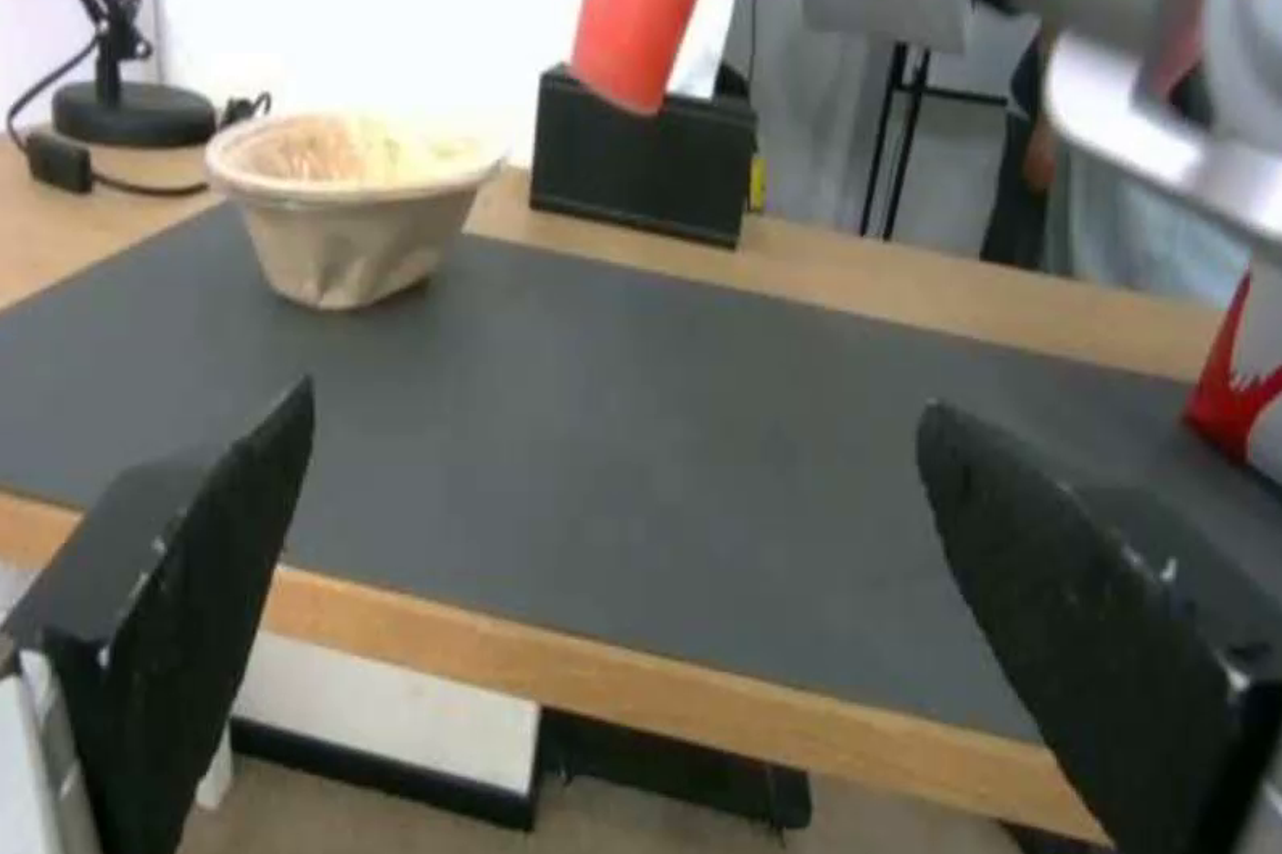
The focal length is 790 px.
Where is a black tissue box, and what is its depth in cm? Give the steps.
Position in the image: (646, 158)
Opposite edges: (537, 138), (751, 175)
Size in pixels = √((751 − 537)² + (175 − 138)²) = 217 px
True size ≈ 19.5 cm
Distance = focal length × true size ÷ size in pixels = 790 × 19.5 ÷ 217 = 71.0 cm
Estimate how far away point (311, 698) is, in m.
1.246
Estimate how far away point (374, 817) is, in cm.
123.5
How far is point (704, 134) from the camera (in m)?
0.695
